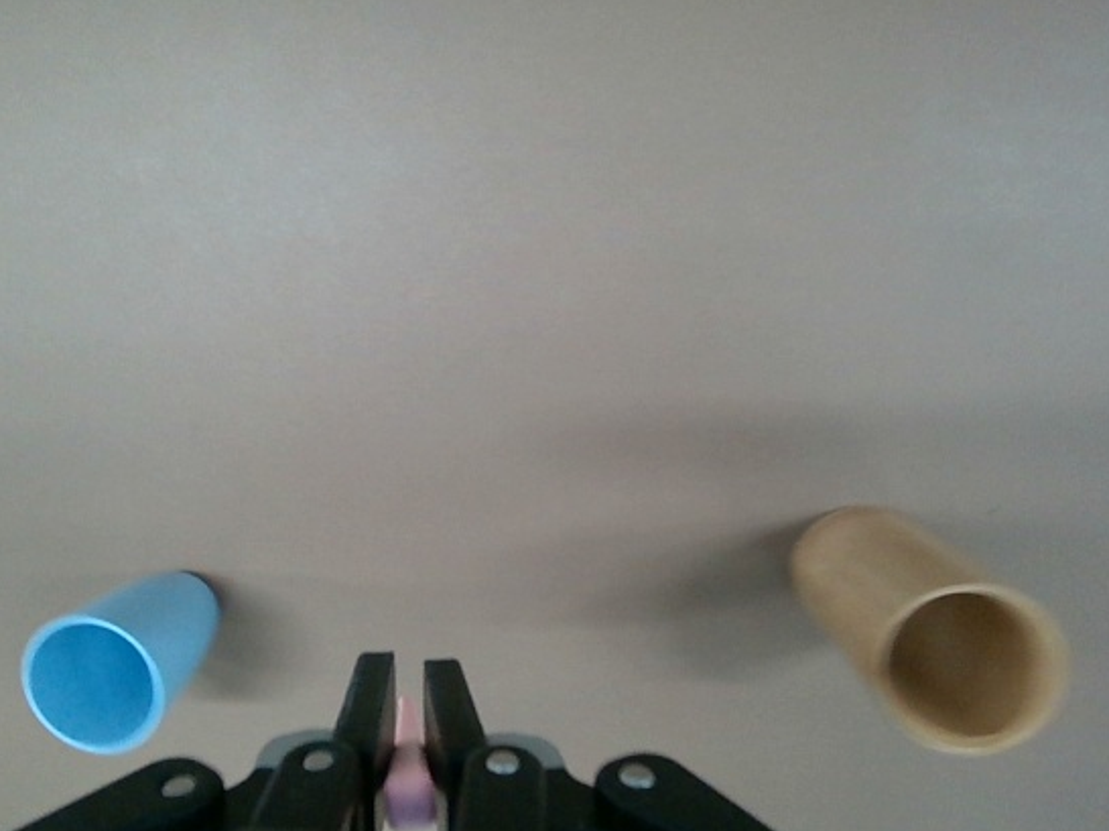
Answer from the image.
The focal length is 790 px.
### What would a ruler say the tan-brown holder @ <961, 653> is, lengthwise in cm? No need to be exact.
~14 cm.

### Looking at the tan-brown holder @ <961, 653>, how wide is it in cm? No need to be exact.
~7 cm.

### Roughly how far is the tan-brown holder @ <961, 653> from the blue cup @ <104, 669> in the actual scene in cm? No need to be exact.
~48 cm.

